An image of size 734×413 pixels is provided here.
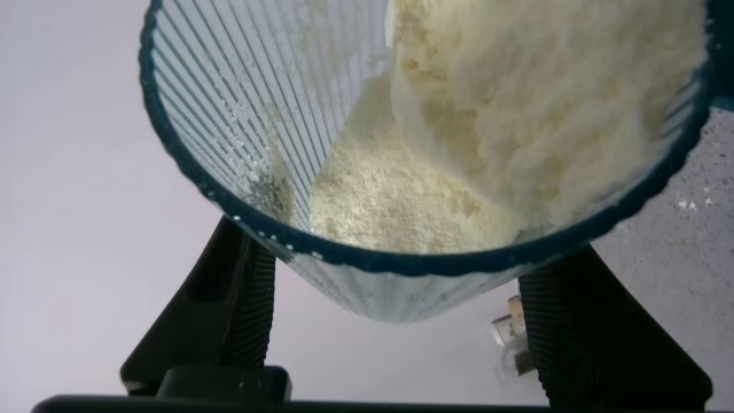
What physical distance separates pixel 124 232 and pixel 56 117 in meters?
0.21

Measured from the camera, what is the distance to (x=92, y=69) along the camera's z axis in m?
0.47

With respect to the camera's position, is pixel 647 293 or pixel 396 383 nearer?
pixel 647 293

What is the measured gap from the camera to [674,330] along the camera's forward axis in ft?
1.28

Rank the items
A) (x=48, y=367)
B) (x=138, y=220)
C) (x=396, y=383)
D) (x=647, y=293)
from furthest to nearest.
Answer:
(x=396, y=383) → (x=48, y=367) → (x=138, y=220) → (x=647, y=293)

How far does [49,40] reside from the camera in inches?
17.06

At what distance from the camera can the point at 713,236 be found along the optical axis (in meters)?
0.27

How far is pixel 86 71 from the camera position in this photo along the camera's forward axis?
467 mm

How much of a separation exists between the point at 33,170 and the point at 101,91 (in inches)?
6.03

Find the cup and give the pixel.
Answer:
(436, 161)

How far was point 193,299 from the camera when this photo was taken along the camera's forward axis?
0.270ft

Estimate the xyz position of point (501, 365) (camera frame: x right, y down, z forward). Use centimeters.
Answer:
(46.8, 52.9, 121.6)

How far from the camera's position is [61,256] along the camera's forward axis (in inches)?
23.71

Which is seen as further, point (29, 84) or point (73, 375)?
point (73, 375)

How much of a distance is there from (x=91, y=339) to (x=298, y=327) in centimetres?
41.2

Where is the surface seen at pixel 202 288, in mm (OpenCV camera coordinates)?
(-36, 19, 85)

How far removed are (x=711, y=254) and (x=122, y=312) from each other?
2.833 feet

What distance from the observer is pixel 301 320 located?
0.84 m

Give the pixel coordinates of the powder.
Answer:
(505, 126)
